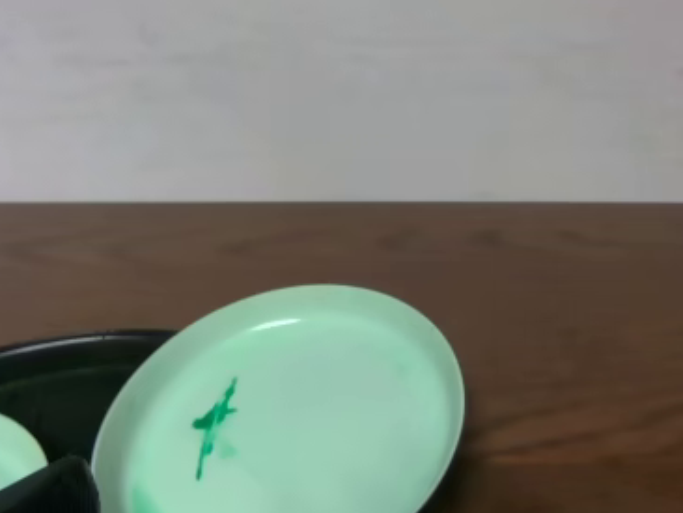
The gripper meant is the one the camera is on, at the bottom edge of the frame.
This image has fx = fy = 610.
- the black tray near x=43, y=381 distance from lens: 36.4 centimetres
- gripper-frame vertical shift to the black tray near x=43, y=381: down by 13.3 centimetres
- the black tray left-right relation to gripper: left
